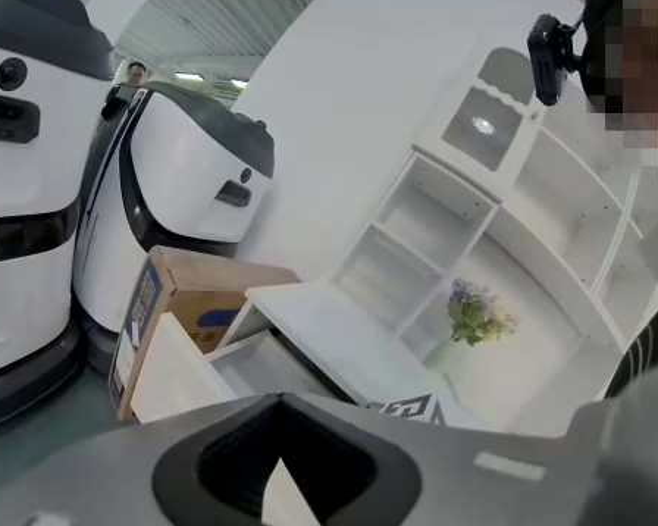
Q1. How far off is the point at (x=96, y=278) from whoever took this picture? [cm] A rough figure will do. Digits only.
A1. 47

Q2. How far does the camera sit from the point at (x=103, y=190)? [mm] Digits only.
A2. 453

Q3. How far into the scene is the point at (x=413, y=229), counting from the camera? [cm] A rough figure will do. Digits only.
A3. 87

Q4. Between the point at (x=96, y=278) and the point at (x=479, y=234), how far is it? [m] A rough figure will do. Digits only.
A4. 1.16

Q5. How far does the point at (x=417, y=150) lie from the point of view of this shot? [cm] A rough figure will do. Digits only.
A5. 64

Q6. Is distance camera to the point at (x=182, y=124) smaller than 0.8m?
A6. Yes

